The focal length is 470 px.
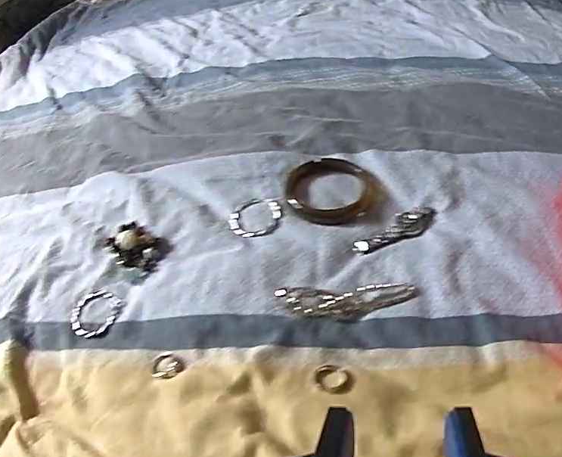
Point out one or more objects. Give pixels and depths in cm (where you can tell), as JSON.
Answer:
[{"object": "bed", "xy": [407, 108], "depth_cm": 48.3}, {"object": "tangled silver chain", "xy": [346, 300]}, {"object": "dark brown bangle", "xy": [333, 191]}, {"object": "small beaded ring", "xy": [256, 220]}]

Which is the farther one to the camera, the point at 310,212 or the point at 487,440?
the point at 310,212

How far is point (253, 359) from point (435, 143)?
269 mm

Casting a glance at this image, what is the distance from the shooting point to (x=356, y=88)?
532 mm

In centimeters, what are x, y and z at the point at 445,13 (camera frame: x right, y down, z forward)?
(26.8, -39.8, 73.7)

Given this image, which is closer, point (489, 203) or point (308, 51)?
point (489, 203)

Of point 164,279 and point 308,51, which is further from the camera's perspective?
point 308,51

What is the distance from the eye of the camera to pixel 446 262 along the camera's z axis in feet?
1.04

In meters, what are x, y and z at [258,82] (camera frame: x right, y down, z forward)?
(-0.036, -0.188, 0.583)

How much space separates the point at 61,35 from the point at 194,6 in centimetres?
41.3

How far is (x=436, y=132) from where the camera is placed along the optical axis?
44.1 cm

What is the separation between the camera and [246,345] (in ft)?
0.96

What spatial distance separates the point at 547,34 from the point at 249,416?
750 mm

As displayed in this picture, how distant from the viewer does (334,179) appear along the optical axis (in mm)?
406

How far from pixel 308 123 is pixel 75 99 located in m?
0.43

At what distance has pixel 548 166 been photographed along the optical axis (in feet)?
1.23

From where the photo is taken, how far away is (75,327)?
33.4 cm

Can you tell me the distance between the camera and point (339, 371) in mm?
270
